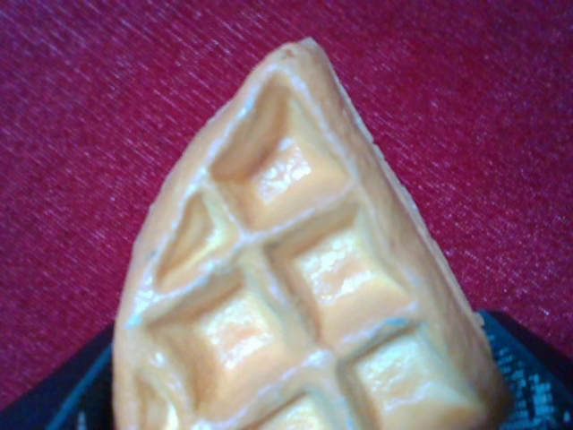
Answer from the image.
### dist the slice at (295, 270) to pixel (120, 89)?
~6.7 cm

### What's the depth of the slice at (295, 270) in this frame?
The depth is 8.6 cm.

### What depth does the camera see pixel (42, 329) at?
Pixel (42, 329) sits about 12.4 cm away.

